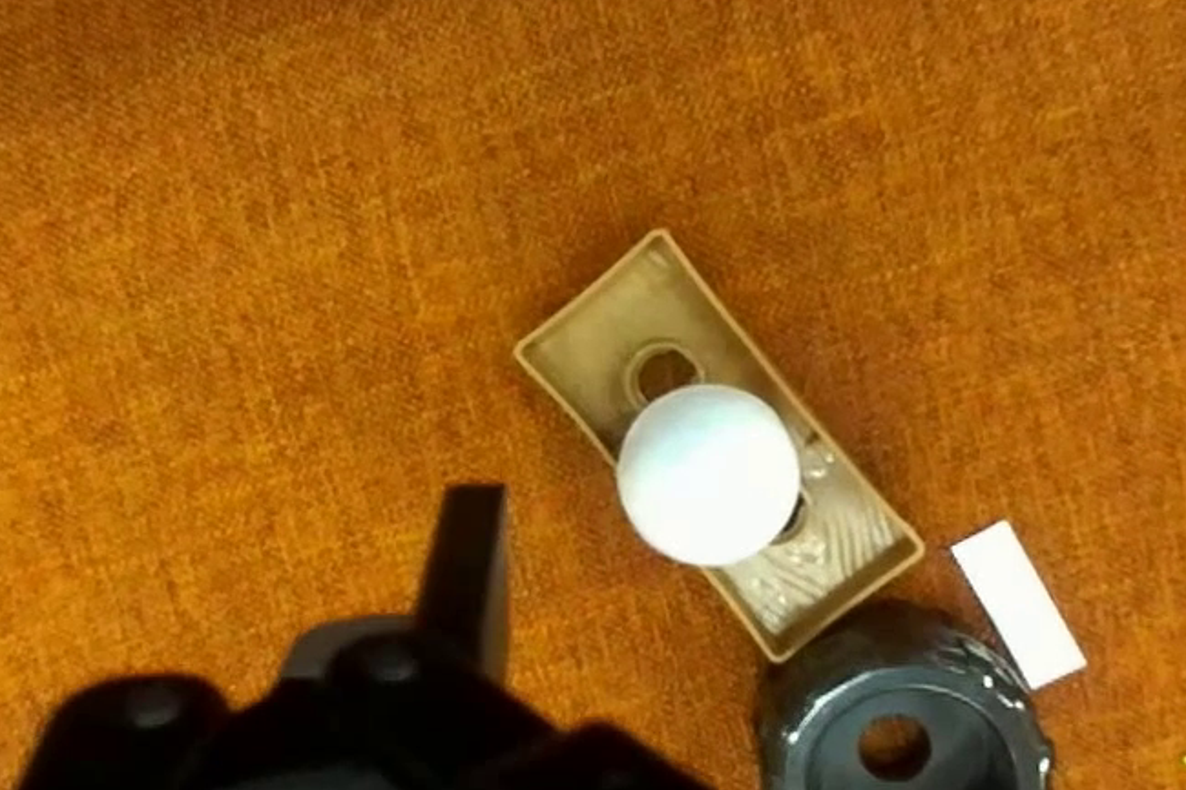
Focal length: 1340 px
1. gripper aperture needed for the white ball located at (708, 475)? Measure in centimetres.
~3.6 cm
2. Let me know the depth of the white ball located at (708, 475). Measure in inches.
~10.2 in
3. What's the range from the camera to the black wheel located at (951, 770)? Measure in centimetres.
~28.9 cm
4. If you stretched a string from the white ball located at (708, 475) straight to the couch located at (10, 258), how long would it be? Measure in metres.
~0.161 m
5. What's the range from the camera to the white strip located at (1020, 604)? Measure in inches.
~11.7 in
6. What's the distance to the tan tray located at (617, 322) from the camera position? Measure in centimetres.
~28.9 cm
